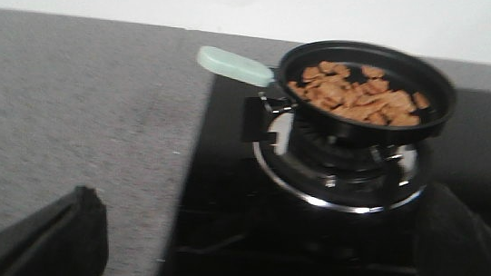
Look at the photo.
Operator: Range to the pale-green handle? Reply in plain English.
Robot: The pale-green handle appears at a camera distance of 0.348m.
Operator: I'd like the distance from the camera to the black frying pan. Reply in plain English.
Robot: Looking through the camera, the black frying pan is about 0.421m away.
Operator: Figure out the length of the pale-green handle. Reply in plain English.
Robot: The span of the pale-green handle along its longest direction is 0.064m.
Operator: Please estimate how far the grey counter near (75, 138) lies from the pale-green handle near (235, 65). Reply in plain English.
Robot: The actual distance between the grey counter and the pale-green handle is close to 0.191m.
Operator: Estimate depth: the grey counter. Reply in plain English.
Robot: The picture puts the grey counter at a depth of 0.432m.
